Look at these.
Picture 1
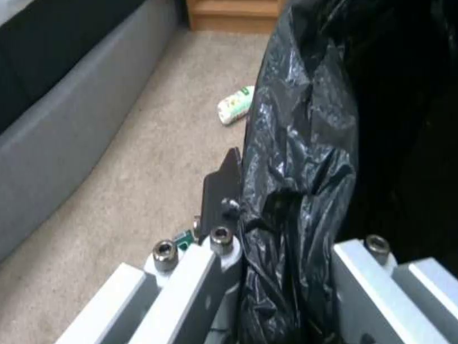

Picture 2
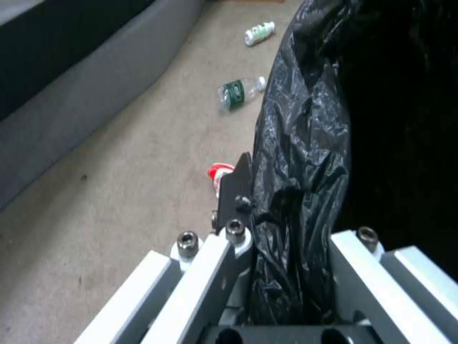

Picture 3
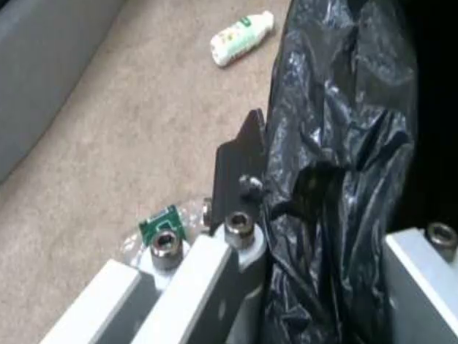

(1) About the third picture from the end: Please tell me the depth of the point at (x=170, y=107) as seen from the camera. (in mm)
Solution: roughly 811 mm
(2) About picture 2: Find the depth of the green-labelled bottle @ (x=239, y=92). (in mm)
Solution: roughly 705 mm
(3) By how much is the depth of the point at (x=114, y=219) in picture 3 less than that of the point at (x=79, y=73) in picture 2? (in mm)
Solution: 123 mm
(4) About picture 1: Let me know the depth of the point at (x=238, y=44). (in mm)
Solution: roughly 989 mm
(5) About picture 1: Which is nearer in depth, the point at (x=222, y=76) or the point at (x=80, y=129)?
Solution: the point at (x=80, y=129)
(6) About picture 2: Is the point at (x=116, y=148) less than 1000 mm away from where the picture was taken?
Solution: yes
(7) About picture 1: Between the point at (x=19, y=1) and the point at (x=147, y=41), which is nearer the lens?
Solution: the point at (x=19, y=1)
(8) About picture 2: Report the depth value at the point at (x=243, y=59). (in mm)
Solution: roughly 914 mm
